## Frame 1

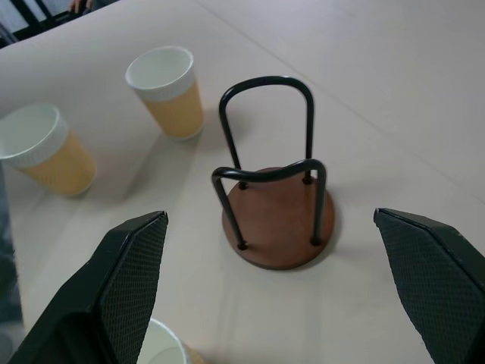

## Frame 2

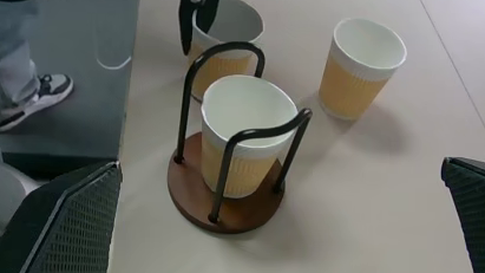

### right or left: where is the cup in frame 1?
left

